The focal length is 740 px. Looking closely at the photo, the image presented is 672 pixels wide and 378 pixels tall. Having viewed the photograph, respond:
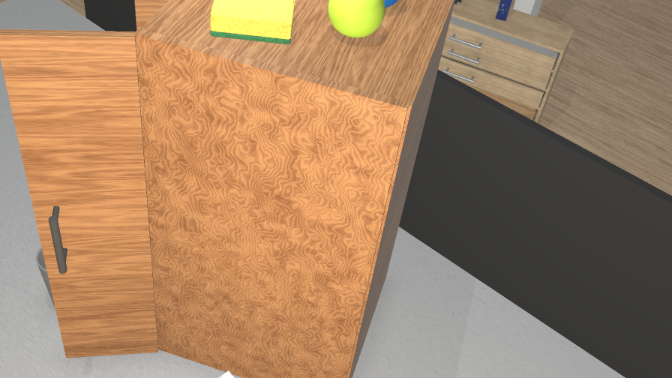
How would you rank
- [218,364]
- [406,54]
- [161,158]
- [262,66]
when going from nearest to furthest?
1. [262,66]
2. [406,54]
3. [161,158]
4. [218,364]

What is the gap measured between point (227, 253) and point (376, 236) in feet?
0.748

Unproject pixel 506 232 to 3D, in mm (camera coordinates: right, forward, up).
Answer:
(347, 1511, -88)

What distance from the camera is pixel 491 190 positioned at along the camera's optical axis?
4.873 feet

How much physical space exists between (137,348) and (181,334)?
8.6 cm

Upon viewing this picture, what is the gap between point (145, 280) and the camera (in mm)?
1105

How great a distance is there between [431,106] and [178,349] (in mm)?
675

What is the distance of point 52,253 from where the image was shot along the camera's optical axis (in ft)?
3.401

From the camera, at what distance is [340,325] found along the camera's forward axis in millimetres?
1056

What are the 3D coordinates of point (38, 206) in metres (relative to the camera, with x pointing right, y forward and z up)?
(-0.390, 0.973, -0.023)

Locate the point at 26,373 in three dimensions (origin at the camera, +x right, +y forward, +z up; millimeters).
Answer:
(-490, 1177, -293)

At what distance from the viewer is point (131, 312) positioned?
1.150 metres

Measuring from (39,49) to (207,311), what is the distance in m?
0.478

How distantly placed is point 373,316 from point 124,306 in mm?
446

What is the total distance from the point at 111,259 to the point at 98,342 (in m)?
0.199

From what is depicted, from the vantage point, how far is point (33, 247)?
4.485ft

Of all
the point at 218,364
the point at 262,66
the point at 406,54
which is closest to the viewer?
the point at 262,66

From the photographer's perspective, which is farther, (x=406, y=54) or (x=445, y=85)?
(x=445, y=85)

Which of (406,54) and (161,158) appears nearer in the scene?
(406,54)

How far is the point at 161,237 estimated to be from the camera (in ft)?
3.437

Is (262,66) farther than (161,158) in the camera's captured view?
No

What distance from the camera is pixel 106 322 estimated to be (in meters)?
1.158

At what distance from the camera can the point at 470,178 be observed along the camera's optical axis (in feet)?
4.945
